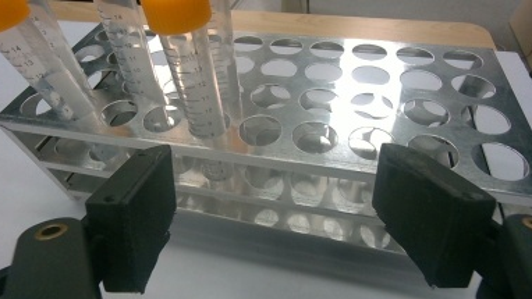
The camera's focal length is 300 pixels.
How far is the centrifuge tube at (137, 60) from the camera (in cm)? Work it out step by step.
True span ≈ 1.5 cm
Endpoints: (120, 66), (150, 57)
Apparent span = √((150 - 120)² + (66 - 57)²) = 31 px
Depth = focal length · true span / apparent span = 300 · 1.5 / 31 = 14.5 cm
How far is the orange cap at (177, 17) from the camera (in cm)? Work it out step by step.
True span ≈ 2.0 cm
Endpoints: (146, 17), (209, 17)
Apparent span = 209 - 146 = 63 px
Depth = focal length · true span / apparent span = 300 · 2.0 / 63 = 9.5 cm
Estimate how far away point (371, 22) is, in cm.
37.8
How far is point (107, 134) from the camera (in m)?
0.14
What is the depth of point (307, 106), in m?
0.14
